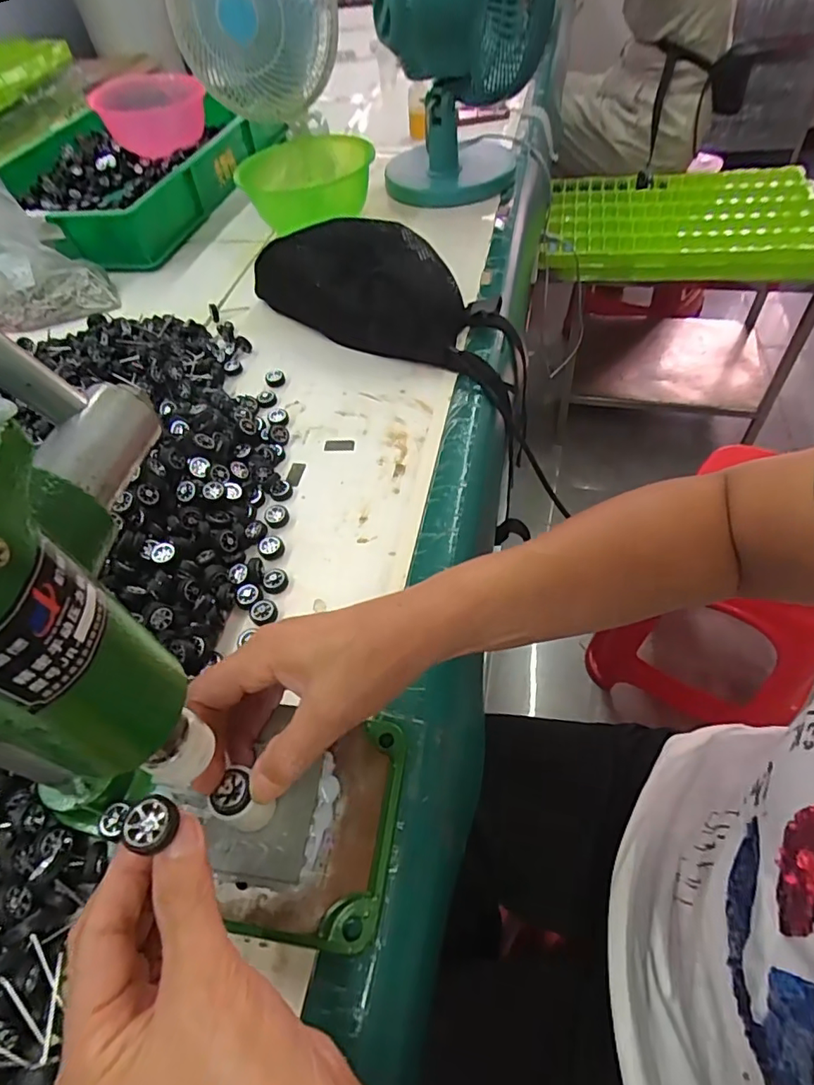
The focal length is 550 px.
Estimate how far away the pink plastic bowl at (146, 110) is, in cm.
99.2
